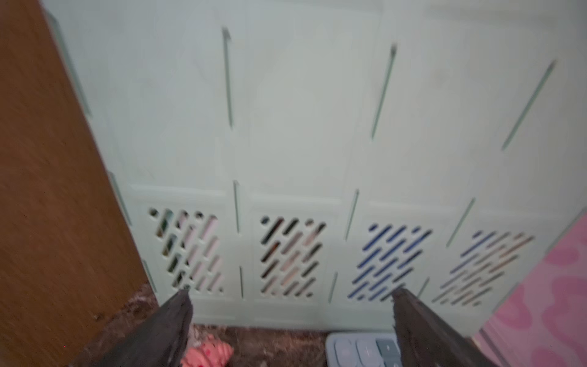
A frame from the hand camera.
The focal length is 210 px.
If a reach ended at the pink dotted toy at (209, 352) instead of the calculator at (361, 349), which way must the arm go to fix it, right or left?
Answer:
Right.
To shift the view from the pink dotted toy at (209, 352) toward the calculator at (361, 349), should the camera pan right or left?
Answer:
Right.
